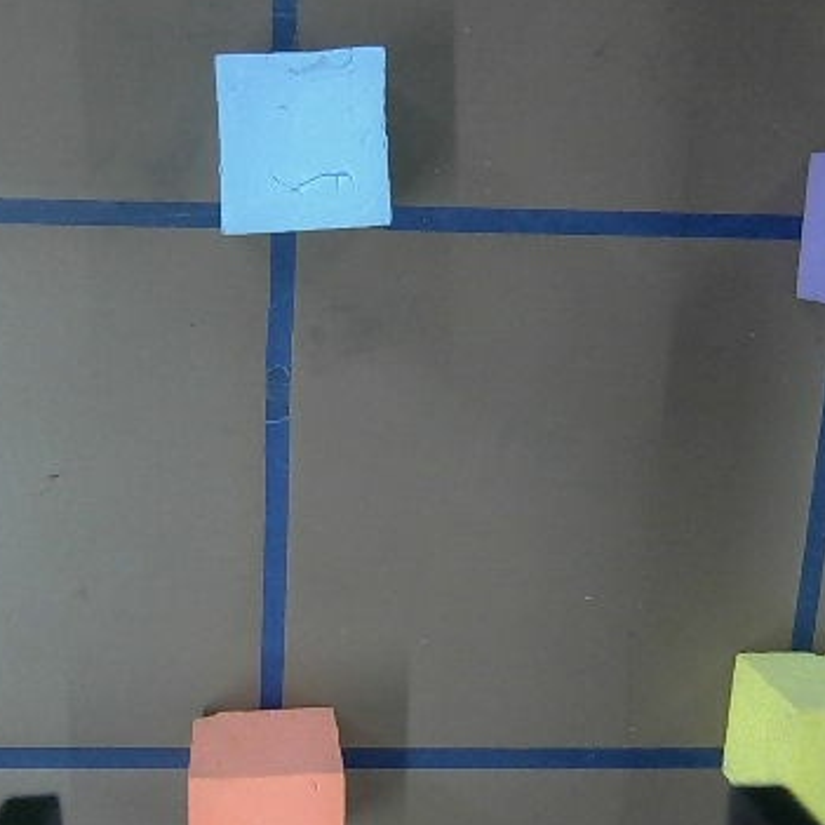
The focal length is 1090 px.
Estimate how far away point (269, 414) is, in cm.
45.7
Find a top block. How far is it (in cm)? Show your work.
Position in the image: (299, 113)
Edge pixels: (299, 52), (307, 228)
Size in pixels = sqrt((307 - 299)**2 + (228 - 52)**2) = 176 px
Actual size ~ 5.9 cm
Depth = focal length * actual size / size in pixels = 1090 * 5.9 / 176 = 36.5 cm
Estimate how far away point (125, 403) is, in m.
0.453
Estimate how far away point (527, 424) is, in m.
0.462
